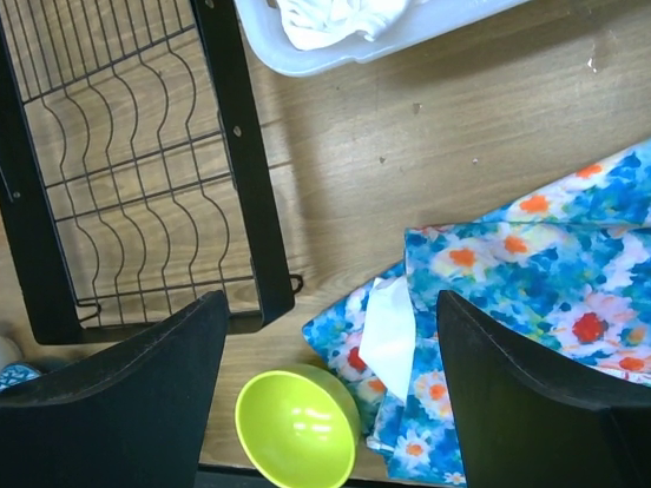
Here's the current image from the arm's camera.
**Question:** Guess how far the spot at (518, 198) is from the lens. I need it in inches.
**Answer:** 12.5

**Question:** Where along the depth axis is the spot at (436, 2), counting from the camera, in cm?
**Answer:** 22.5

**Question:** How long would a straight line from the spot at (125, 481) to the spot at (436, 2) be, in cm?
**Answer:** 23.3

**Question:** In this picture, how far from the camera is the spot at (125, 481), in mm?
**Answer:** 83

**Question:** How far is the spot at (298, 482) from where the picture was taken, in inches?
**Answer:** 15.5

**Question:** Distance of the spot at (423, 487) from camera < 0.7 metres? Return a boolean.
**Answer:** True

